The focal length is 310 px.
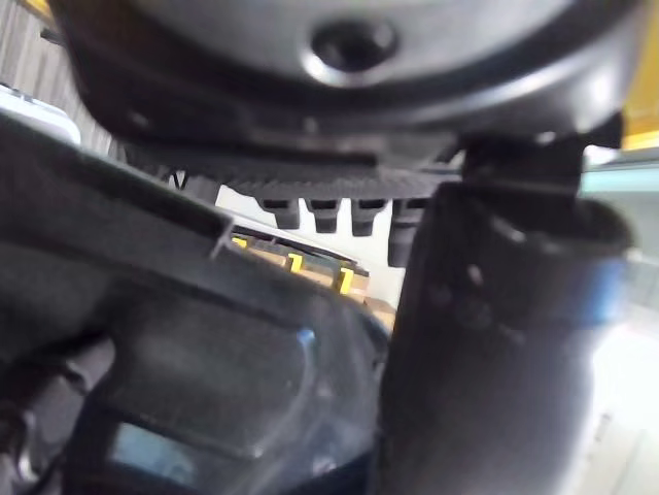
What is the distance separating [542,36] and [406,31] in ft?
0.057

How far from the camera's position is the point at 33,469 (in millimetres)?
72

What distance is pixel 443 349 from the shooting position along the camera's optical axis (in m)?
0.053

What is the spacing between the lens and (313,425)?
12.5 centimetres

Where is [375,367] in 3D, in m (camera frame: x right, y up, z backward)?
(0.013, -0.044, -0.133)

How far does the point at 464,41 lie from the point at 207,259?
105 mm

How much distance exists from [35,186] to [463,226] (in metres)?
0.140

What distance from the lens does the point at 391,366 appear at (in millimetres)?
64

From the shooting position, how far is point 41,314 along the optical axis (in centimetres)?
10.8

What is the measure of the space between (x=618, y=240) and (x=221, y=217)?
11.1 cm

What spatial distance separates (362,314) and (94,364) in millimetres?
95

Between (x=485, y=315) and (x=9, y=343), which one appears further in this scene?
(x=9, y=343)

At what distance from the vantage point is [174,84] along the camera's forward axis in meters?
0.046

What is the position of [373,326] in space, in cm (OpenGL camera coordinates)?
(1.2, -2.6, -13.1)

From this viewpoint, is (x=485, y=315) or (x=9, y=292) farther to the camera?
(x=9, y=292)

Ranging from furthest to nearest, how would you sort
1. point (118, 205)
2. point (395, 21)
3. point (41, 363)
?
1. point (118, 205)
2. point (41, 363)
3. point (395, 21)

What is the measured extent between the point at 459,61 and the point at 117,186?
119 millimetres

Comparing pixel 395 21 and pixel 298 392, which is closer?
pixel 395 21

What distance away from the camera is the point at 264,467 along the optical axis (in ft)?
0.404

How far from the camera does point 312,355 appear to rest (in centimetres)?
12.4

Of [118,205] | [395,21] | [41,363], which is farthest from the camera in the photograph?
[118,205]

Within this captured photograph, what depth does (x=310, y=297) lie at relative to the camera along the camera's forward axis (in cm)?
12.2

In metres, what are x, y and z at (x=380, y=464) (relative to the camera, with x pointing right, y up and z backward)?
(0.008, -0.044, -0.068)
